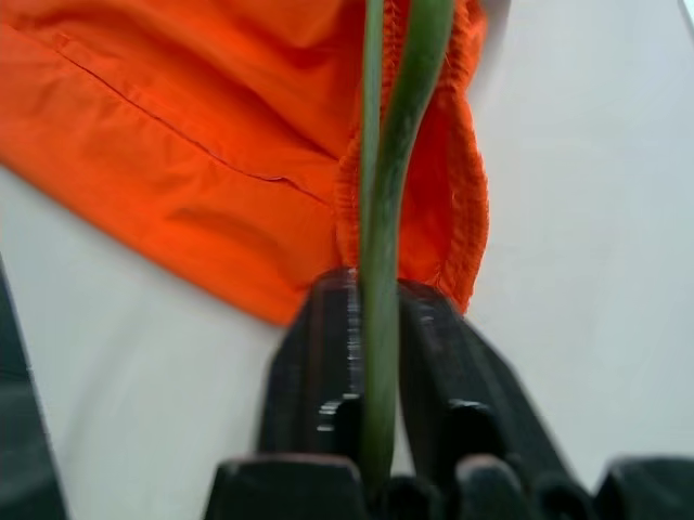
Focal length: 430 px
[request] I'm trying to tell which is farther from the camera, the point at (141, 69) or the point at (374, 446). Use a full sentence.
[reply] Between the point at (141, 69) and the point at (374, 446), the object deeper in the scene is the point at (141, 69).
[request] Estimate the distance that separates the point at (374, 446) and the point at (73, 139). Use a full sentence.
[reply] Measured in 3D, the distance from the point at (374, 446) to the point at (73, 139) is 18.8 cm.
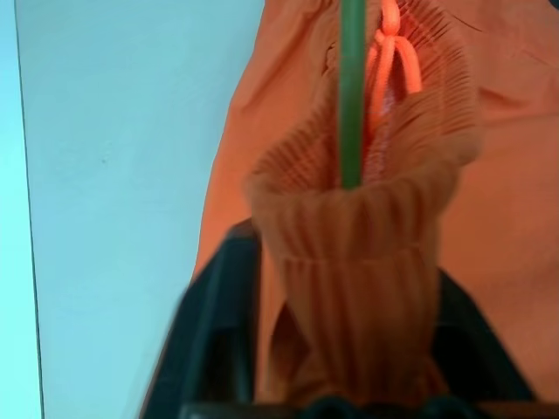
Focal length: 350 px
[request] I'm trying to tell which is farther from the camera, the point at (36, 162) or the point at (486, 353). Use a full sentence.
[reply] Between the point at (36, 162) and the point at (486, 353), the object deeper in the scene is the point at (36, 162).
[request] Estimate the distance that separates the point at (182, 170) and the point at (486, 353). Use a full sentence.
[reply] Measured in 3D, the distance from the point at (182, 170) to the point at (486, 353) is 24.4 cm.
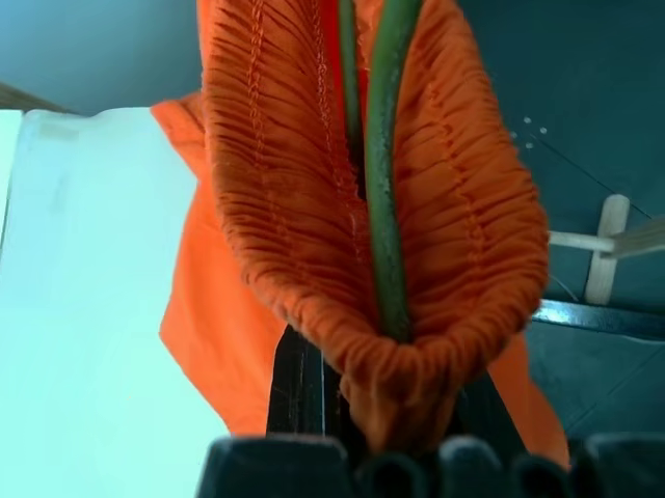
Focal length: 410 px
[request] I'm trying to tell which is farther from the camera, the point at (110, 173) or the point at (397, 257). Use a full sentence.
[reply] Between the point at (110, 173) and the point at (397, 257), the object deeper in the scene is the point at (110, 173).
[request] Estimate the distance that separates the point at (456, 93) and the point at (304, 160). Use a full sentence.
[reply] Measured in 3D, the distance from the point at (456, 93) to the point at (304, 160) is 3.4 cm.
